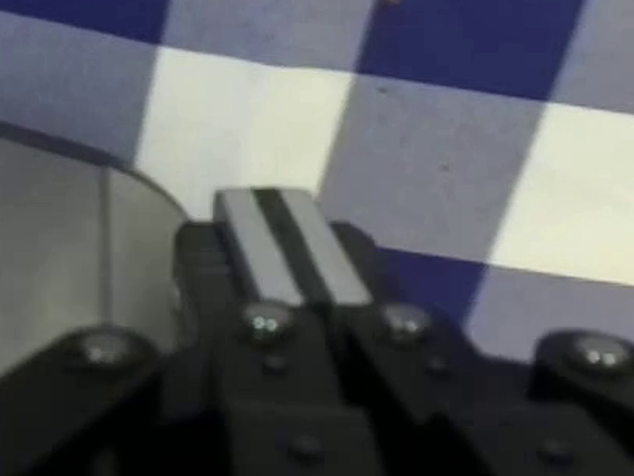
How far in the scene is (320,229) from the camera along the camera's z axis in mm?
161

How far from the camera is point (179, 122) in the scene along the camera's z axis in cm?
25.6

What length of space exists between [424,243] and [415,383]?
15.5cm

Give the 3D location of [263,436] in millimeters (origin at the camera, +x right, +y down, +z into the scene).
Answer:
(-5, 17, 104)

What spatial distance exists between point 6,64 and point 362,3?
78 millimetres

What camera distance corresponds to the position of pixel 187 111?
10.04 inches

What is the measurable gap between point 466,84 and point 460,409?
15.6 cm

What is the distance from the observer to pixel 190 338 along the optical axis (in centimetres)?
14.9

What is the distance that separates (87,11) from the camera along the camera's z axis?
0.240m

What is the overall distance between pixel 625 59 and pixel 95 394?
0.605 feet

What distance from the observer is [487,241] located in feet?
0.924

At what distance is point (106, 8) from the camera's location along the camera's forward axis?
0.789 feet

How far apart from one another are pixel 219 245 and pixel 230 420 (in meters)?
0.056

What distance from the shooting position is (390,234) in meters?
0.277

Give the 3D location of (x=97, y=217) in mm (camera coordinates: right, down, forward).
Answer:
(-42, -4, 220)

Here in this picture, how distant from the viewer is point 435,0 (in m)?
0.252

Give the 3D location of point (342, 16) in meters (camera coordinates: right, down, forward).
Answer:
(0.005, -0.048, 0.251)
